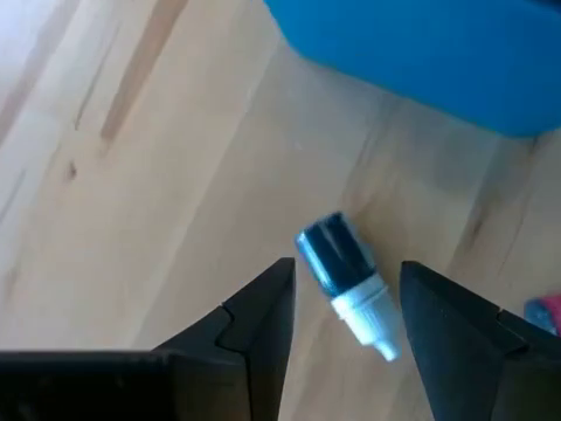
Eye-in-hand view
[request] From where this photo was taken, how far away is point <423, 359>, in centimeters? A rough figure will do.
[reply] 9
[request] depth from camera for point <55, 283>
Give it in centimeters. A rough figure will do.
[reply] 15
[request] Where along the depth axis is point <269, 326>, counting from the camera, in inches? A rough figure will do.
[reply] 3
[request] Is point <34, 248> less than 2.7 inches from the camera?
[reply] No.
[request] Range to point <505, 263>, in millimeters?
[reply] 120
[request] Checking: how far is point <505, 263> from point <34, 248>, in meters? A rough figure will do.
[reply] 0.17
